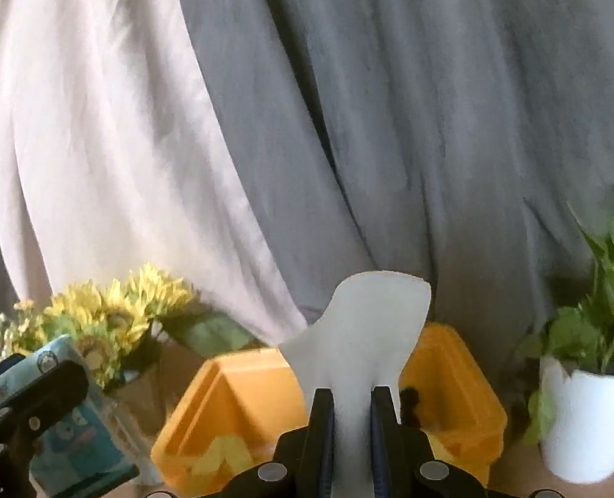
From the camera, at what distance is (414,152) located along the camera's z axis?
40.2 centimetres

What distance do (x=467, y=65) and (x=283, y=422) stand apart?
44.8cm

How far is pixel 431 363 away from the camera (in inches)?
15.48

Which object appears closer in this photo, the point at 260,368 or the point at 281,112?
the point at 281,112

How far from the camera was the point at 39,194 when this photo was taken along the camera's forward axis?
0.473 meters

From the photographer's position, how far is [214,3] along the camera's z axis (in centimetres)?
38.2

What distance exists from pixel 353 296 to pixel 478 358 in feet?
1.123

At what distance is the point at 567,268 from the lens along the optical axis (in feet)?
1.256

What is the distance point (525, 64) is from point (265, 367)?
467 mm

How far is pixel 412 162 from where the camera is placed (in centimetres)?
40.2

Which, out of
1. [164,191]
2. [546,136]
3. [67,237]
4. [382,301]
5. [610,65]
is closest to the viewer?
[382,301]

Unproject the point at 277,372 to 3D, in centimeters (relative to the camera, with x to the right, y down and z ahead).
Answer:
(-3.6, 14.2, 41.8)

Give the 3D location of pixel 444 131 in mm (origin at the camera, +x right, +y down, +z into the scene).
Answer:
(130, -119, 338)

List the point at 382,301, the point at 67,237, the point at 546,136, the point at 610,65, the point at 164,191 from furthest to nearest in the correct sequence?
1. the point at 67,237
2. the point at 164,191
3. the point at 546,136
4. the point at 610,65
5. the point at 382,301

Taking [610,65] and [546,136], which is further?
[546,136]

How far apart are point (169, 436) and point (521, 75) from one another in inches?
20.73

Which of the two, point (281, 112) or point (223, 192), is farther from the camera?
point (223, 192)

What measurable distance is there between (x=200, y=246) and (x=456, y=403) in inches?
13.51

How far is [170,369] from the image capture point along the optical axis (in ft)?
1.458

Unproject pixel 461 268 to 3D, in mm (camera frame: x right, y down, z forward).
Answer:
(161, 18, 370)

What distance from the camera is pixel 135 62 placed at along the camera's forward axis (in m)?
0.402

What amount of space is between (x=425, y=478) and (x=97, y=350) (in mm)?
349

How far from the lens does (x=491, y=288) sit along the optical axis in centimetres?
36.6
